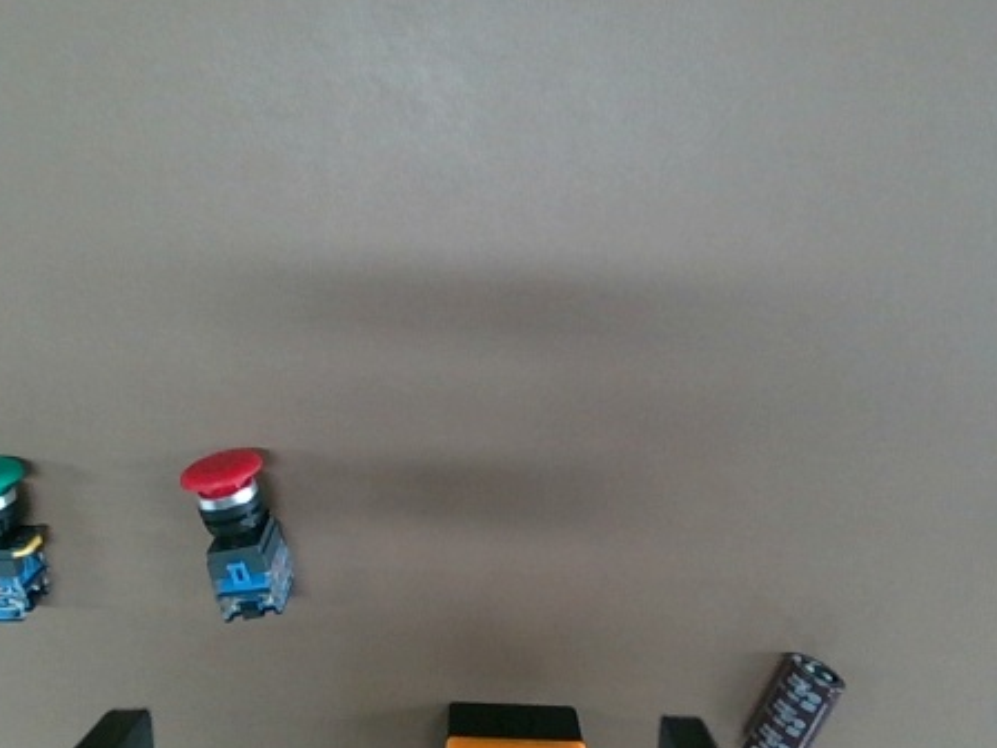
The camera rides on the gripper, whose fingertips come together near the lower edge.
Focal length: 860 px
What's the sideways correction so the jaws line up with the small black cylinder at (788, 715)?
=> right by 18 centimetres
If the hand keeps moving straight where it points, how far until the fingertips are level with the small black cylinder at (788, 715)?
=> 27 centimetres
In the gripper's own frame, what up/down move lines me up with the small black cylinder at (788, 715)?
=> down by 13 centimetres
